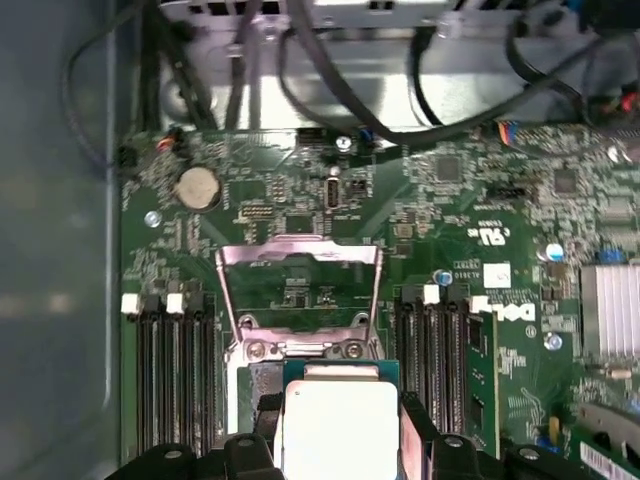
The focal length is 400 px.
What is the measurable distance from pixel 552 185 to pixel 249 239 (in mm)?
152

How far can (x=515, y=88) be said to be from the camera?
21.1 cm

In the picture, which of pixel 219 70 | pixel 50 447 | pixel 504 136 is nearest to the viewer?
pixel 50 447

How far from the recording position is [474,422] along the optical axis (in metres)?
0.177

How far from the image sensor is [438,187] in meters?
0.196

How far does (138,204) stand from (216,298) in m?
0.061

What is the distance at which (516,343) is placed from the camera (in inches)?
7.57

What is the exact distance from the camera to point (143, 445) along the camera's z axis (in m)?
0.190

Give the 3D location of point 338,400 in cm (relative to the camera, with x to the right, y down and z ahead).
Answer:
(0.8, 5.8, 14.6)

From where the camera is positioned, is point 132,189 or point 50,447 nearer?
point 50,447

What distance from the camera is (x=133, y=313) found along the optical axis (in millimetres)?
178

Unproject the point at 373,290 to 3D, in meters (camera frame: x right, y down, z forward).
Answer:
(0.027, 0.022, 0.192)

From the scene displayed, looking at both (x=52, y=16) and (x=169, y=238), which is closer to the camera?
(x=52, y=16)

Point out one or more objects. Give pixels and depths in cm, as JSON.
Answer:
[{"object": "cpu", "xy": [340, 425], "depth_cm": 14.6}, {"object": "silver heatsink", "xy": [611, 310], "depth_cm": 18.3}]

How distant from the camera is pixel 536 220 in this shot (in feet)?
0.638

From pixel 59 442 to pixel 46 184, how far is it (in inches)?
3.91

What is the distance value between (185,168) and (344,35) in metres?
0.111

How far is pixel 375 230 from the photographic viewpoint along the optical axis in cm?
19.5
